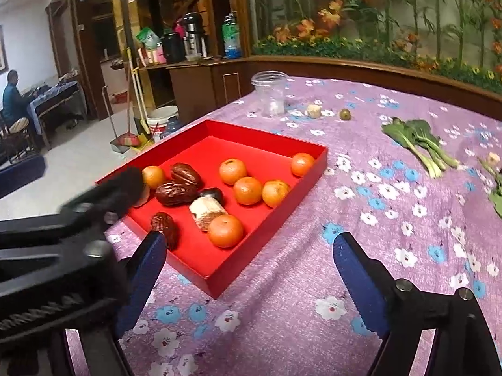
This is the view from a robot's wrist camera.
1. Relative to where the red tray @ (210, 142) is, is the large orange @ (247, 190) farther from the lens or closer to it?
closer
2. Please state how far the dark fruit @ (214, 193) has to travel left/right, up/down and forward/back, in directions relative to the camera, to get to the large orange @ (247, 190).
1.5 in to the right, 0.2 in up and 0.2 in back
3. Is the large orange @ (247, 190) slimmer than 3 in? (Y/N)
Y
